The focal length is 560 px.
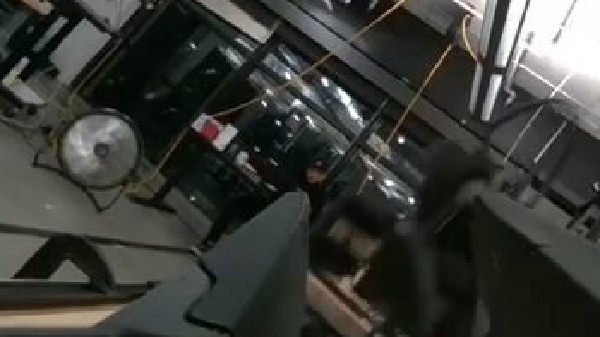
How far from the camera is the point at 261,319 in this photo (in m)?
0.07

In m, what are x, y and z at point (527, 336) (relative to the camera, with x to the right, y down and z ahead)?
(0.033, 0.025, 0.081)

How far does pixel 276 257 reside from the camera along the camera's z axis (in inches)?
3.12

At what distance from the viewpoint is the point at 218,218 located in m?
5.28

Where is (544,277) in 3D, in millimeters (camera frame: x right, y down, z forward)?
(33, 15, 74)

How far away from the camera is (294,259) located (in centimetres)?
8.9

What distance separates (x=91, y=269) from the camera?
0.79 metres

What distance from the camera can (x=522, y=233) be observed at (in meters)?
0.08

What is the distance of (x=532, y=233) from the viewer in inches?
3.21

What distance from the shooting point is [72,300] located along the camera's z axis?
73.9 centimetres

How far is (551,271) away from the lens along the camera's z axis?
72mm
